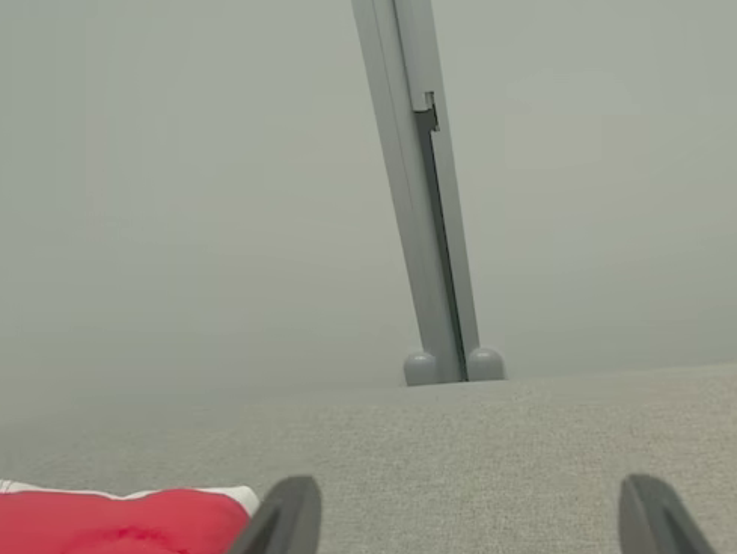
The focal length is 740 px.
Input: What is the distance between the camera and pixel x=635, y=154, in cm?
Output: Around 70.2 centimetres.
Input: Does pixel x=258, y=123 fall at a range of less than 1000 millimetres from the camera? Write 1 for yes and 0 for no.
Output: 1
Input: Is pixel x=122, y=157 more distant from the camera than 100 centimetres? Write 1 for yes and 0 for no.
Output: 0
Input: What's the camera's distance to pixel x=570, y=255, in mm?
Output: About 752 millimetres.
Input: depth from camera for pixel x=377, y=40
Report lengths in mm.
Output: Around 732 millimetres.
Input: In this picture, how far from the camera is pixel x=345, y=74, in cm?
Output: Approximately 74.7 centimetres.
